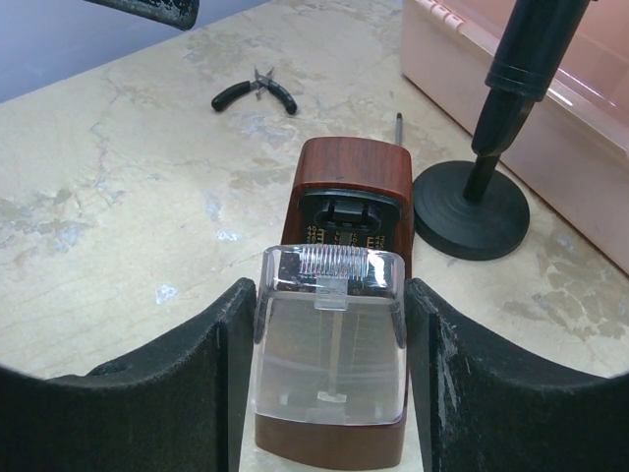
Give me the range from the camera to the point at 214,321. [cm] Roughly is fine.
~10 cm
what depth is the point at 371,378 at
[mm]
~115 mm
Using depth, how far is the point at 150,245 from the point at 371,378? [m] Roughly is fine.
~0.30 m
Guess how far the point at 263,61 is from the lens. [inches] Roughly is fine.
~21 in
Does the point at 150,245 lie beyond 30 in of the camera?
no
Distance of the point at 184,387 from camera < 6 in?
yes
